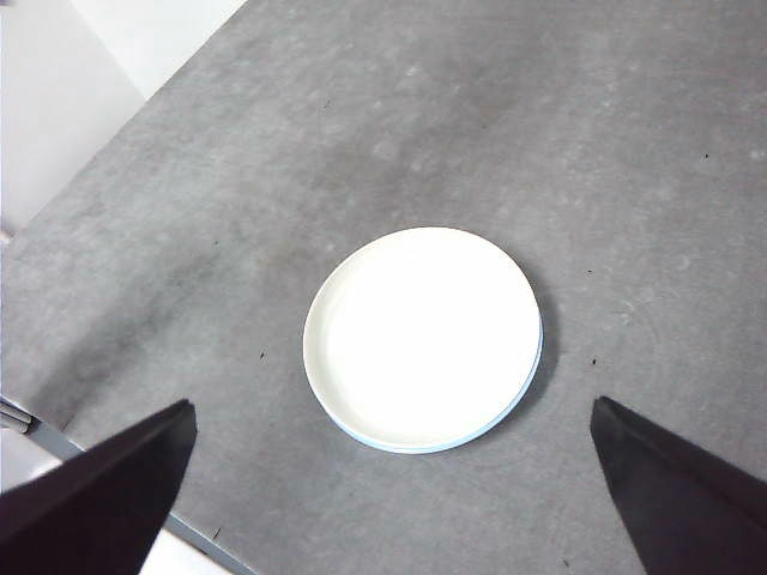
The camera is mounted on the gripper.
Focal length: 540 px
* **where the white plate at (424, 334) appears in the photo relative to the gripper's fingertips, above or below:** above
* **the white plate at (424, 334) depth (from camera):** 47 centimeters
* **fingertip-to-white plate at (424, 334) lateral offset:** 3 centimeters to the right
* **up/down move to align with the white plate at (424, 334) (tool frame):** 14 centimeters down
